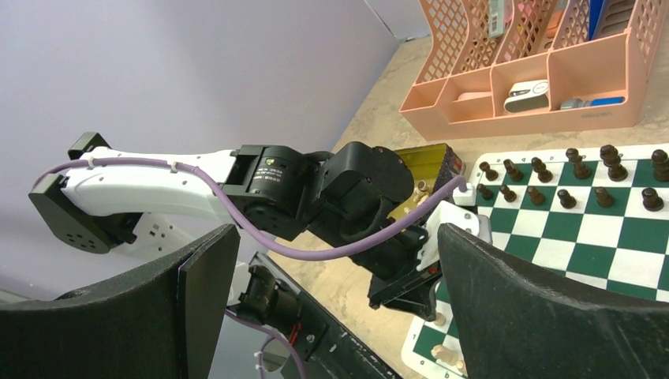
Query: In which direction and by how much should the end effector translate sideways to align with the board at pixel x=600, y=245? Measure in meters. Round it.
Result: Probably 0.28 meters right.
Query: Would the hand remain short of the board following a 0.22 meters forward move along its axis? Reply YES or NO.
Result: NO
